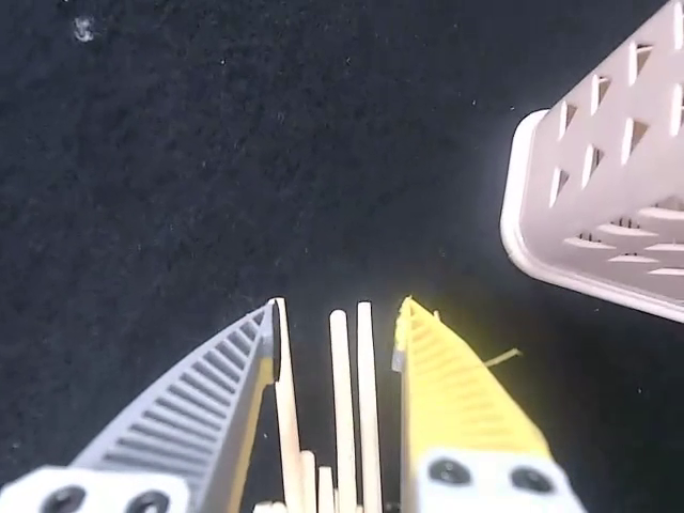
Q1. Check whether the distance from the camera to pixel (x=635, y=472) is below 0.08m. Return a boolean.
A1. false

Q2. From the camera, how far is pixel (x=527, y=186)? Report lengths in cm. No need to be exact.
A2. about 18cm

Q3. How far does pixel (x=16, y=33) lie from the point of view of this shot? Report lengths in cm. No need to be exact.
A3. about 17cm

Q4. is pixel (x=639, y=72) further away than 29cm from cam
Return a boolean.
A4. false

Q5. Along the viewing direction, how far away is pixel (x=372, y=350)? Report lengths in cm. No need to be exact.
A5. about 16cm

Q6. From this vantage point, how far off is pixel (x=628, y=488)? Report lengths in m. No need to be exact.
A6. about 0.17m

